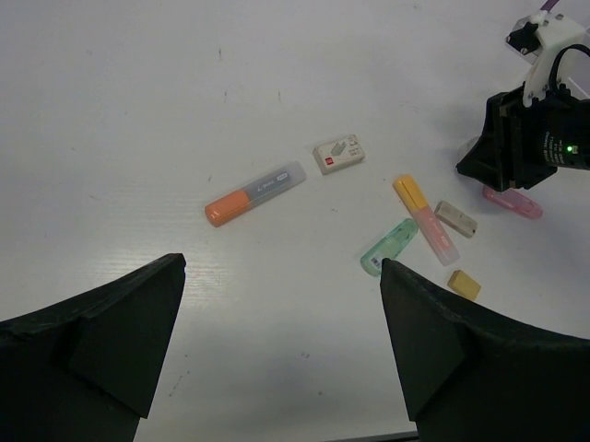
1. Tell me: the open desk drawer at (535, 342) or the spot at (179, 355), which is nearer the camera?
not found
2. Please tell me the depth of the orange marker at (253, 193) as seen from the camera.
39 cm
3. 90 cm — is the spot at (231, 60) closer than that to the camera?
yep
